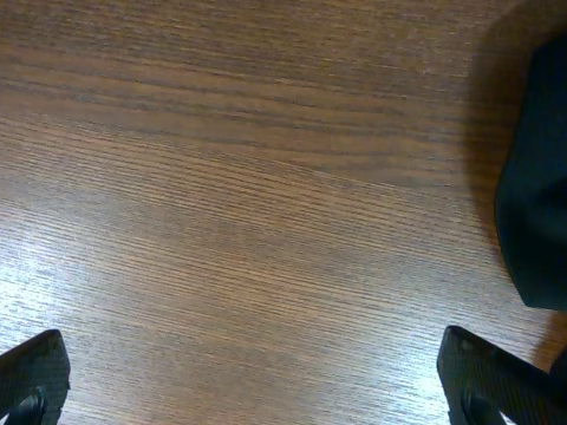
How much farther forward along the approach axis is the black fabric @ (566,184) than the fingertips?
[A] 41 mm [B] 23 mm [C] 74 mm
C
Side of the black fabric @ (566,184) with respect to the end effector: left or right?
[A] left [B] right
B
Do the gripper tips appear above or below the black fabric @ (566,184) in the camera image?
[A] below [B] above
A
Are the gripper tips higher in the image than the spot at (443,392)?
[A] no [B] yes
B
